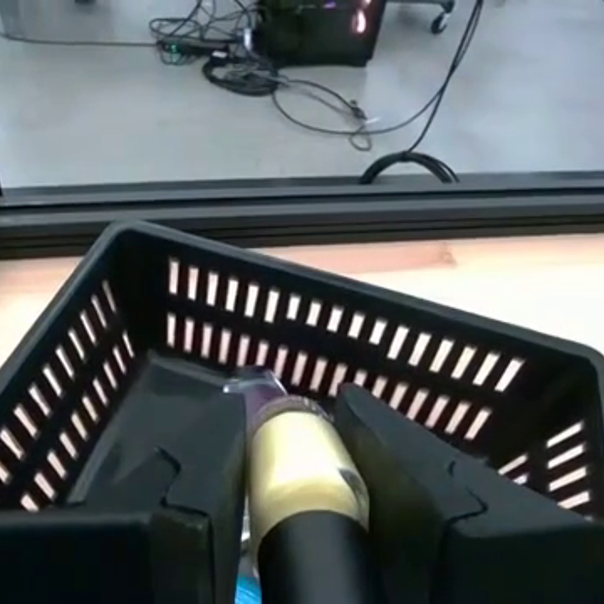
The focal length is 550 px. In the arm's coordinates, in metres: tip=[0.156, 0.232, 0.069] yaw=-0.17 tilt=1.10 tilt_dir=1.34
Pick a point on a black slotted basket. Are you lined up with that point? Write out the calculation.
Black slotted basket: at (403, 359)
Spot straight below the gripper: (249, 530)
Offset right in the picture: about 0.047 m
Offset up in the picture: about 0.047 m
Picture right, in the arm's axes = (cos(yaw), sin(yaw)) = (cos(-0.17), sin(-0.17)) = (0.986, -0.169)
Picture up, in the arm's axes = (-sin(yaw), cos(yaw)) = (0.169, 0.986)
Move = offset right * picture right + offset up * picture up = 0.047 * (0.986, -0.169) + 0.047 * (0.169, 0.986) = (0.054, 0.038) m
Target = tip + move = (0.156, 0.232) + (0.054, 0.038) = (0.210, 0.270) m
Length of the move = sqrt(0.054^2 + 0.038^2) = 0.066 m
Lined up (within 0.02 m)? 0.066 >= 0.02, so no
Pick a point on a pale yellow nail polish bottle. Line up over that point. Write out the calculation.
Pale yellow nail polish bottle: at (297, 470)
Spot straight below the gripper: (249, 530)
Offset right in the picture: about -0.004 m
Offset up in the picture: about -0.025 m (measured parallel to the ground, though from here the point appears above the landing spot)
Picture right, in the arm's axes = (cos(yaw), sin(yaw)) = (cos(-0.17), sin(-0.17)) = (0.986, -0.169)
Picture up, in the arm's axes = (-sin(yaw), cos(yaw)) = (0.169, 0.986)
Move = offset right * picture right + offset up * picture up = -0.004 * (0.986, -0.169) + (-0.025) * (0.169, 0.986) = (-0.008, -0.024) m
Target = tip + move = (0.156, 0.232) + (-0.008, -0.024) = (0.148, 0.208) m
Length of the move = sqrt((-0.008)^2 + (-0.024)^2) = 0.025 m
Lined up to begin with (within 0.02 m)? 0.025 >= 0.02, so no
